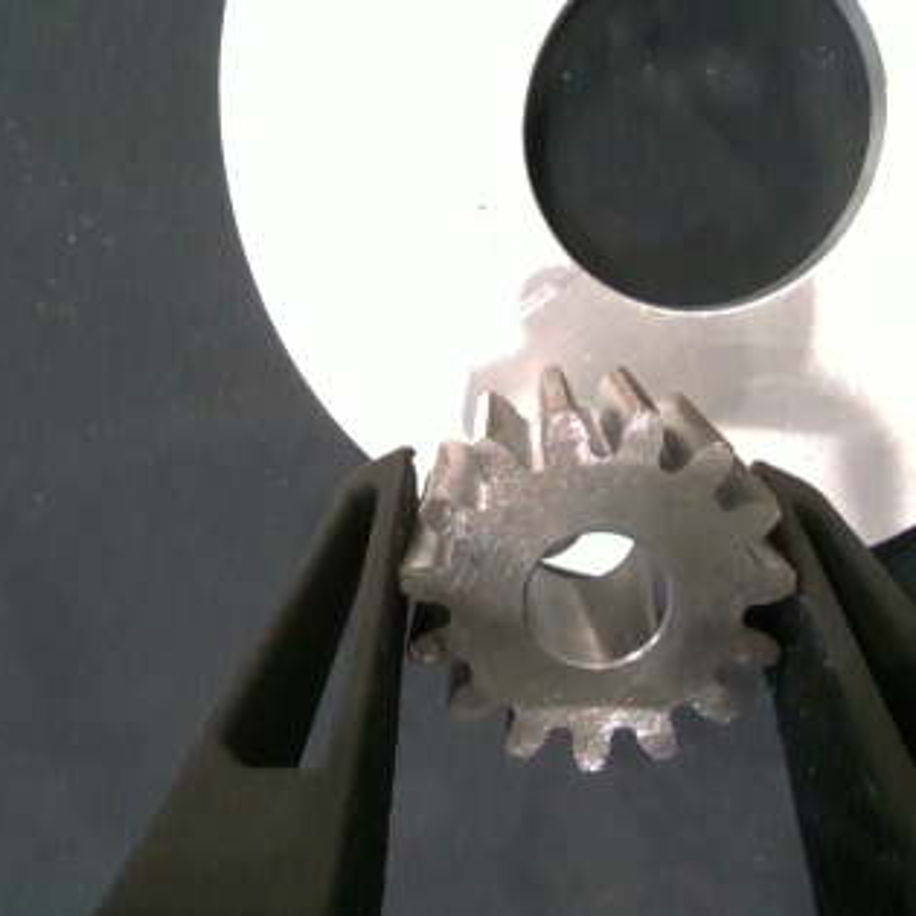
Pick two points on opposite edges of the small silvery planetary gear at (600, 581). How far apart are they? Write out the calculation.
True span ~ 4.3 cm
Edges: (445, 443), (736, 702)
Span in the image = sqrt((736 - 445)**2 + (702 - 443)**2) = 390 px
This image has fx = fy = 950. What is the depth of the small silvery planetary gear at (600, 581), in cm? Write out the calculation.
Distance = focal length * true span / span in the image = 950 * 4.3 / 390 = 10.5 cm
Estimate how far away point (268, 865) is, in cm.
6.9
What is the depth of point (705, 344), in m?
0.146
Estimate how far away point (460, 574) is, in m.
0.100
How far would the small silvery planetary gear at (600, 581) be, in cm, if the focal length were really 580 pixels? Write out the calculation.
Distance = focal length * true span / span in the image = 580 * 4.3 / 390 = 6.4 cm
